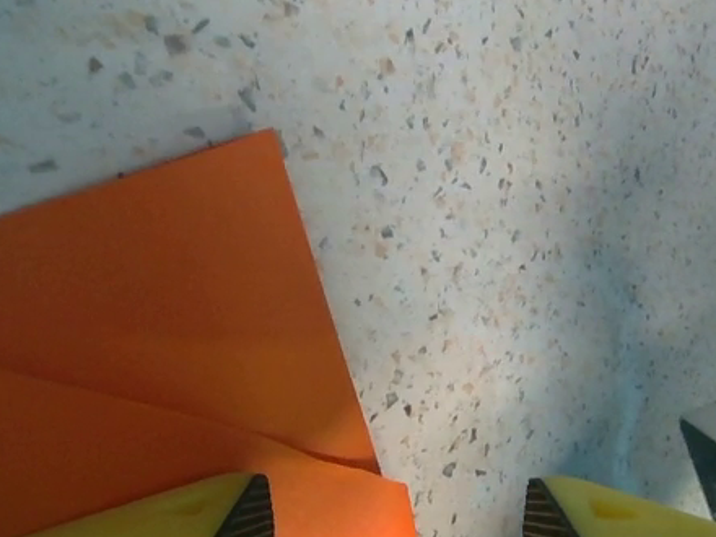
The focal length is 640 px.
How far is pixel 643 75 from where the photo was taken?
0.187m

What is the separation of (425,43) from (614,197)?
0.288 feet

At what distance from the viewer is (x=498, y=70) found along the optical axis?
0.449 feet

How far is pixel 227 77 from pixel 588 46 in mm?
110

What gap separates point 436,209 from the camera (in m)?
0.126

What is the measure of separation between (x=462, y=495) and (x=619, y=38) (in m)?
0.131

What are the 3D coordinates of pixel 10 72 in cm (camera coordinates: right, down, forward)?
(-4.0, -2.2, 7.4)

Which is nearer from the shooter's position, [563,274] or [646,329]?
[563,274]

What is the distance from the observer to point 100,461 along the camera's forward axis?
3.22 inches

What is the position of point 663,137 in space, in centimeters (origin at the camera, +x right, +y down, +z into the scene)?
(9.9, -4.2, 20.0)

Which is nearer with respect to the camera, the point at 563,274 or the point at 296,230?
the point at 296,230

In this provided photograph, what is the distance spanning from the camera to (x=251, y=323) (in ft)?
0.317

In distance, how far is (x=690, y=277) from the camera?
0.226 metres

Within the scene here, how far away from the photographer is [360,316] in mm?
114

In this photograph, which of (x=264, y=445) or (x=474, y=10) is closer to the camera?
(x=264, y=445)

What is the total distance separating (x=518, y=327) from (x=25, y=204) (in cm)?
10.9

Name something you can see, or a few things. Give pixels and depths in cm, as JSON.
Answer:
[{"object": "paper", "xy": [114, 355], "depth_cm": 8.3}]

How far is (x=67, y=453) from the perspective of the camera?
3.11 inches
